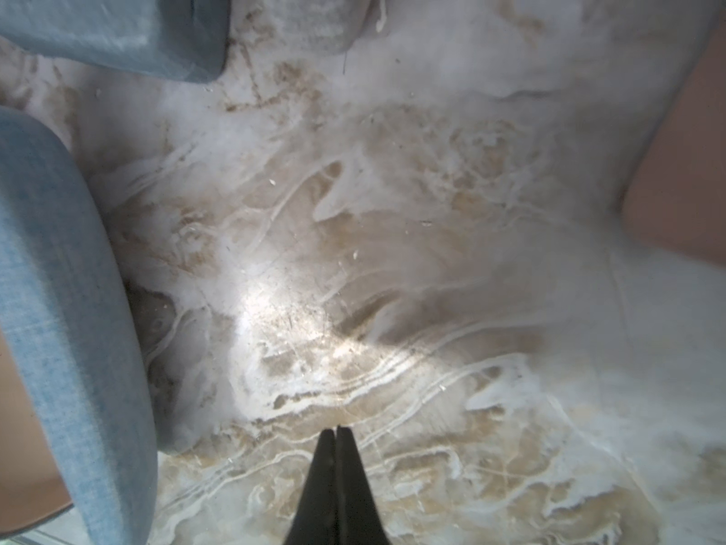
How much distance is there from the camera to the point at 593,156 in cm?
10.1

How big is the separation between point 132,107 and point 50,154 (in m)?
0.033

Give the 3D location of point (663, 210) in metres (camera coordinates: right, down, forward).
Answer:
(0.080, -0.015, 0.090)

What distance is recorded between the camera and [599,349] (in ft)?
0.386

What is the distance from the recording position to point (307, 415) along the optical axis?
13.9 cm

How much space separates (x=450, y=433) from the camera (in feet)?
0.438

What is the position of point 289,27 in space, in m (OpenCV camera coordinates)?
(-0.017, -0.050, 0.066)

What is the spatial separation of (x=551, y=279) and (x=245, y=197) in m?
0.114

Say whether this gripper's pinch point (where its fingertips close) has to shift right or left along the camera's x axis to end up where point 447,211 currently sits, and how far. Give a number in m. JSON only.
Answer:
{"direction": "right", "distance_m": 0.037}

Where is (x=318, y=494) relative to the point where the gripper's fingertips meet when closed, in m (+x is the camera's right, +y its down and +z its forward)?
(-0.002, -0.004, -0.027)

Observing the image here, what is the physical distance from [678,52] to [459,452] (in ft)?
0.468

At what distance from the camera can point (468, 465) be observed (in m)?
0.137

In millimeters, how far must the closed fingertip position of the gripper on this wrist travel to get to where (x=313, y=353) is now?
42

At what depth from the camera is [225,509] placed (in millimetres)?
162

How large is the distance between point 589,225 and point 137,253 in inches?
6.82

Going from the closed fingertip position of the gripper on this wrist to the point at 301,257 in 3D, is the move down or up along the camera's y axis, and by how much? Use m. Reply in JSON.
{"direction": "up", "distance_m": 0.056}

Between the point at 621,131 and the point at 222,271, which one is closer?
the point at 621,131

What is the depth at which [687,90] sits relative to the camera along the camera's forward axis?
0.307 feet

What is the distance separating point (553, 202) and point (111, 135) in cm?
16.4

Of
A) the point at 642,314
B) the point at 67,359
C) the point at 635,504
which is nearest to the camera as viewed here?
the point at 67,359

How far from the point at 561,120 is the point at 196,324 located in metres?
0.154

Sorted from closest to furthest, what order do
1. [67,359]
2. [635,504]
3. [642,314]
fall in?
[67,359]
[642,314]
[635,504]

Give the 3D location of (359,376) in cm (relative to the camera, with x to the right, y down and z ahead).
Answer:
(-0.2, 4.1, 13.1)

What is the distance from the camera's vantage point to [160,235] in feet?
0.402

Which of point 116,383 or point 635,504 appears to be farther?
point 635,504

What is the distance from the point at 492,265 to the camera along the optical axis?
11.3cm

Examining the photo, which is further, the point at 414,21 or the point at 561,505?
the point at 561,505
